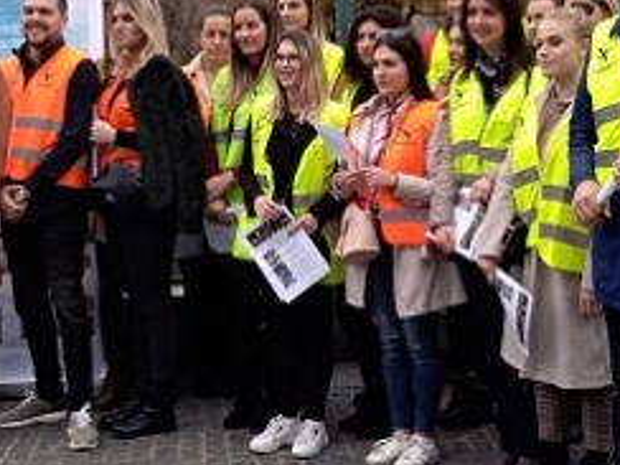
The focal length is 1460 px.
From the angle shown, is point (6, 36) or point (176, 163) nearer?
point (176, 163)

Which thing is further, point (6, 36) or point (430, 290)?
point (6, 36)

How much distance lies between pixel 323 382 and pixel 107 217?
129 cm

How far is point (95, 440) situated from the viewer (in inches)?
263

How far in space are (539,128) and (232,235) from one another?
213 cm

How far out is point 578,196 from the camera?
4.68 meters

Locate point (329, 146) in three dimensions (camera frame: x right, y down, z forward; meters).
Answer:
(0.08, -0.37, 6.14)

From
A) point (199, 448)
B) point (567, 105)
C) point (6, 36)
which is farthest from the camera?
point (6, 36)

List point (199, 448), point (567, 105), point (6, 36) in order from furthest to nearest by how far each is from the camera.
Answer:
point (6, 36)
point (199, 448)
point (567, 105)

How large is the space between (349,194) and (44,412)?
2.09 metres

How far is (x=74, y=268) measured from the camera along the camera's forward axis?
6841mm

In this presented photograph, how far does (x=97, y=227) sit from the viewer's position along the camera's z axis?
719 centimetres

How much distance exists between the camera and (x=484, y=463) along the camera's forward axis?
622 centimetres

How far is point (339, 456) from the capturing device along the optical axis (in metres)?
6.44

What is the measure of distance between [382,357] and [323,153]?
0.91 m

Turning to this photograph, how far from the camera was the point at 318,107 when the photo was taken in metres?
6.39

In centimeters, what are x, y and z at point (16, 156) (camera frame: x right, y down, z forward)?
(-137, -36, 679)

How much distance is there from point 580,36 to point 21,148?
2771 millimetres

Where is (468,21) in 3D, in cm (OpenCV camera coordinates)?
(64, -85, 586)

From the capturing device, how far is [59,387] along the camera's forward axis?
287 inches

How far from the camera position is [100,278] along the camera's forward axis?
7.32m

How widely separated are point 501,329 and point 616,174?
1.67 metres
